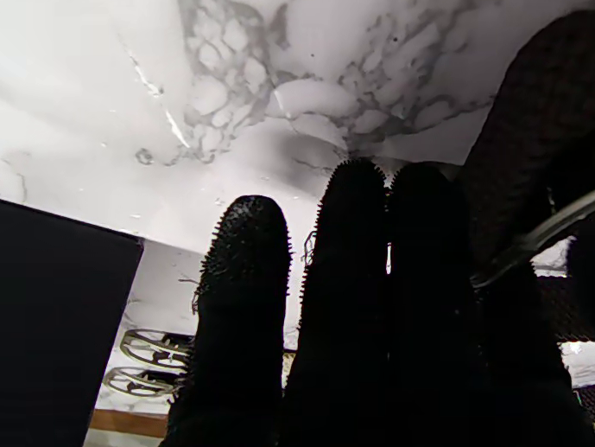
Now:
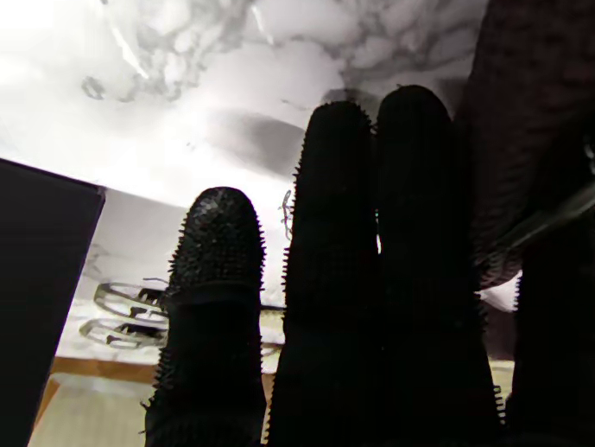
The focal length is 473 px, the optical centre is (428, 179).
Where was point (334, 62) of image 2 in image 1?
[339, 130]
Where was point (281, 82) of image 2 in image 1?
[296, 147]
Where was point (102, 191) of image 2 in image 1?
[141, 241]
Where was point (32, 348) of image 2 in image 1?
[82, 379]
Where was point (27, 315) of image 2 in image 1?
[78, 349]
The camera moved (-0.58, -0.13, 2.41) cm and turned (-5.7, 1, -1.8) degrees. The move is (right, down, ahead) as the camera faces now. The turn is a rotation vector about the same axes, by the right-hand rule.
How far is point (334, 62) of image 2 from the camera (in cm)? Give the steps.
In image 1: (339, 130)
Lens distortion: small
Without the rotation = (339, 130) rotated by (5.7, -1, 1.8) degrees = (331, 79)
Parallax in y = 79 - 62 = 17 px
Pixels from centre = 79 - 179 = -100 px
Depth = (focal length × move down - pixels from centre × move ahead) / parallax = (473 × (-0.13) - (-100) × 2.41) / 17 = (-61.49 - (-241)) / 17 = 179.51 / 17 = 10.6 cm
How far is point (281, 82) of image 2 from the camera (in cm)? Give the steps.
In image 1: (296, 147)
Lens distortion: small
Without the rotation = (296, 147) rotated by (5.7, -1, 1.8) degrees = (287, 95)
Parallax in y = 95 - 82 = 13 px
Pixels from centre = 95 - 179 = -84 px
Depth = (focal length × move down - pixels from centre × move ahead) / parallax = (473 × (-0.13) - (-84) × 2.41) / 13 = (-61.49 - (-202.44)) / 13 = 140.95 / 13 = 10.8 cm
